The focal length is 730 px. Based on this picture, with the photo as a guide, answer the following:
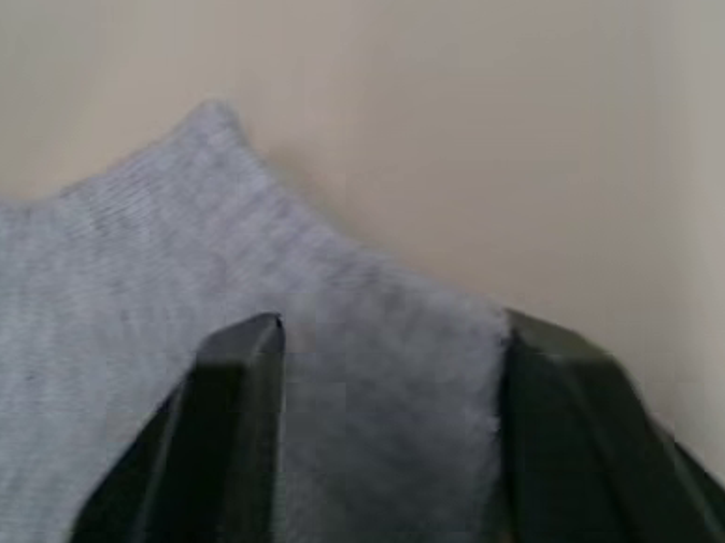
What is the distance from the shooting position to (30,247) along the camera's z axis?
11.8 centimetres

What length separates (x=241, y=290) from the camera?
4.16 inches

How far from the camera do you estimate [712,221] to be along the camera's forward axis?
102mm

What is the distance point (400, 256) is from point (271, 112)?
0.039 meters

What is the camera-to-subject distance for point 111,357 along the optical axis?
0.110 m

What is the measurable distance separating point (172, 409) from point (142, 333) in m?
0.041

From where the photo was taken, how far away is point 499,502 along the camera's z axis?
8.6cm

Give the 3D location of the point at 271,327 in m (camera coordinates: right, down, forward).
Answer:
(-0.011, 0.007, 0.090)

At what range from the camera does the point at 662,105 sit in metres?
0.111

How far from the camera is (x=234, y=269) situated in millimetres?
107

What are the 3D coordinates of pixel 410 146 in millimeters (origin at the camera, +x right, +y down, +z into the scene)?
(8, -21, 121)

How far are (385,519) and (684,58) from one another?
82mm

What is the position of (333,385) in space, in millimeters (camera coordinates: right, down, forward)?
(-4, 15, 95)

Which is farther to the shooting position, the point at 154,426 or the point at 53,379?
the point at 53,379

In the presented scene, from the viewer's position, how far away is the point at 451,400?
8.8 centimetres

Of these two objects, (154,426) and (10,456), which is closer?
(154,426)

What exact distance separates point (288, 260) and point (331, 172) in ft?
0.084

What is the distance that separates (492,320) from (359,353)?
0.059 ft

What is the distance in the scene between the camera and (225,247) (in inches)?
4.28

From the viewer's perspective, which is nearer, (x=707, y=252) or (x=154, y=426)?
(x=154, y=426)

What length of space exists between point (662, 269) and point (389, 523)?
5.0cm
